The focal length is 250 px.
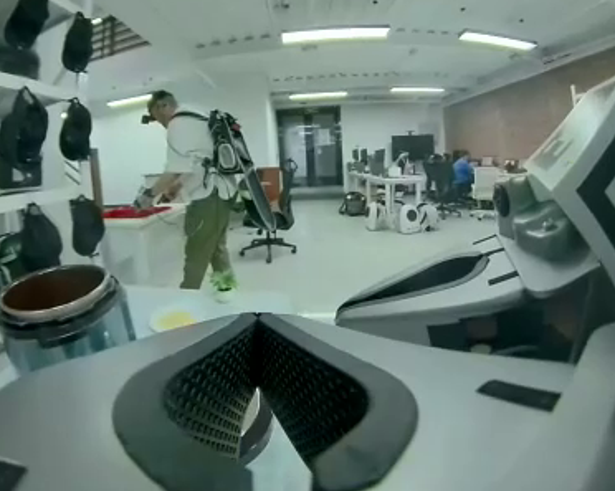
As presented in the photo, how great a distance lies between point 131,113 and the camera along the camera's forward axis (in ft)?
11.050

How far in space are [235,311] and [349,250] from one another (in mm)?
2455

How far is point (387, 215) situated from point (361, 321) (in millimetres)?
3869

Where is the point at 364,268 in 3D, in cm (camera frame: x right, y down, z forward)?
(57.7, 24.0, 262.2)

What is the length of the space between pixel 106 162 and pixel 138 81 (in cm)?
167.6

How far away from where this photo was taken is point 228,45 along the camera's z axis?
2644 mm

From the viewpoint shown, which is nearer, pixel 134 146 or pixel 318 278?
pixel 318 278

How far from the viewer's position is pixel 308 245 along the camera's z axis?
10.674ft

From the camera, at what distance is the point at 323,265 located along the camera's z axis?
8.819 feet

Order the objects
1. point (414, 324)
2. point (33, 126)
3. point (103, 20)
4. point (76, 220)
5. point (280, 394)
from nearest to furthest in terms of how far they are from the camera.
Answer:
point (280, 394)
point (414, 324)
point (33, 126)
point (76, 220)
point (103, 20)

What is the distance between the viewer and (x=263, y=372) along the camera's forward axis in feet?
0.349

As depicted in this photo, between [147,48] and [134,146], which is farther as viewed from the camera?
[134,146]

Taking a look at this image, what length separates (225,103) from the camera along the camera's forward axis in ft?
12.154

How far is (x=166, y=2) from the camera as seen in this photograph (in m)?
1.492

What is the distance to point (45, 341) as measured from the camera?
24.5 cm

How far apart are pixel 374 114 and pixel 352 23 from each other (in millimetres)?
1994

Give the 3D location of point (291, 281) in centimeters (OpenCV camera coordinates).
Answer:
(-14.0, 33.8, 235.3)

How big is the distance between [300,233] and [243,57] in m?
2.799

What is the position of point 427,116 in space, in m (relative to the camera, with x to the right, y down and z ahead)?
(2.481, -2.413, 4.459)

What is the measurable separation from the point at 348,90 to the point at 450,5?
7.496ft

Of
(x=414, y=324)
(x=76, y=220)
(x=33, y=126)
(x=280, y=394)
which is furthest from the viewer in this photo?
(x=76, y=220)

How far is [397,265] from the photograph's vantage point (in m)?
2.650

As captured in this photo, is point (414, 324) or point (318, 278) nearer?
point (414, 324)
